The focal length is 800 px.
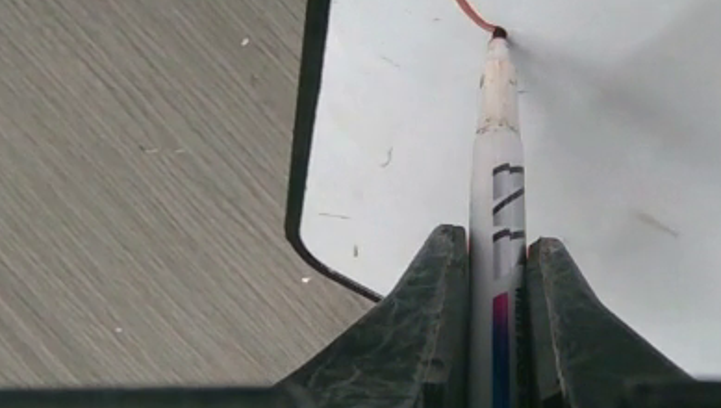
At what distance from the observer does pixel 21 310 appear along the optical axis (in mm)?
352

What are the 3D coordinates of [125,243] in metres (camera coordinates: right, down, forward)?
(-0.090, 0.015, 0.339)

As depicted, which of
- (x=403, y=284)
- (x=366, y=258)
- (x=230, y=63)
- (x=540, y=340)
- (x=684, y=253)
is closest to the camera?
(x=540, y=340)

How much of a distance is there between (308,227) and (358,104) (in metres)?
0.07

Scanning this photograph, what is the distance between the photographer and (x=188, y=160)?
33.0cm

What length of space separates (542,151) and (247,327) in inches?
6.83

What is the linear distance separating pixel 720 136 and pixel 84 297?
264mm

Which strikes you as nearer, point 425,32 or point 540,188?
point 425,32

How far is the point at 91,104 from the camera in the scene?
1.099 feet

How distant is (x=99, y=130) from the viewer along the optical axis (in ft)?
1.10

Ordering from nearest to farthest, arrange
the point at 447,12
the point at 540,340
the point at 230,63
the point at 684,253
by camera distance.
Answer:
1. the point at 540,340
2. the point at 447,12
3. the point at 684,253
4. the point at 230,63

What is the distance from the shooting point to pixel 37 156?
34.2 centimetres

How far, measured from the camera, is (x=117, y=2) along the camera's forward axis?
328 mm

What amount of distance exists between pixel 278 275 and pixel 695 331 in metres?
0.17

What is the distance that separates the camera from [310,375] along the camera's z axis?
0.09 metres

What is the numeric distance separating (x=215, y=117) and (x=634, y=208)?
0.18 meters

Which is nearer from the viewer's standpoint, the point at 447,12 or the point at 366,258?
the point at 447,12

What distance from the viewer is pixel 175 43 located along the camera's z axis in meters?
0.33

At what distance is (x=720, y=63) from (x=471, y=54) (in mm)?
57

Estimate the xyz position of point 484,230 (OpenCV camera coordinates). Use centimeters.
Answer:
(2.2, 0.5, 13.8)

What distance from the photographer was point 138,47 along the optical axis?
1.077 ft

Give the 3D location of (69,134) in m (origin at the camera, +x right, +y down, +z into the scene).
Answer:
(-0.111, -0.028, 0.338)

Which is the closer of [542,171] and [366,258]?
[542,171]
